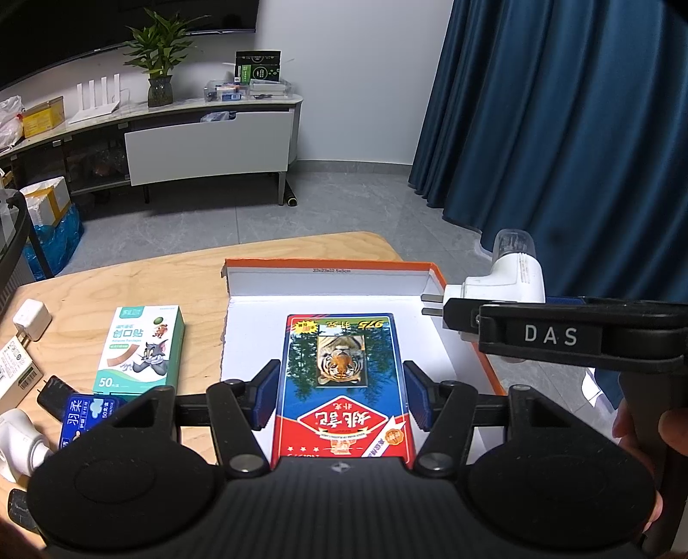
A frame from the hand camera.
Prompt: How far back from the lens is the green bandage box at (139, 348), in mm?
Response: 231 millimeters

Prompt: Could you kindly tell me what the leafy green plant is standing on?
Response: The long cabinet by the wall

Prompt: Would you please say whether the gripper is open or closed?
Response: Open, around the card pack

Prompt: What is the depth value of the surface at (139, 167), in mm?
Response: 903 millimeters

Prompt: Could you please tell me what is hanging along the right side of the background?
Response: It is a dark blue curtain.

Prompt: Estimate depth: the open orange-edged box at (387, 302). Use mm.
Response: 357 millimeters

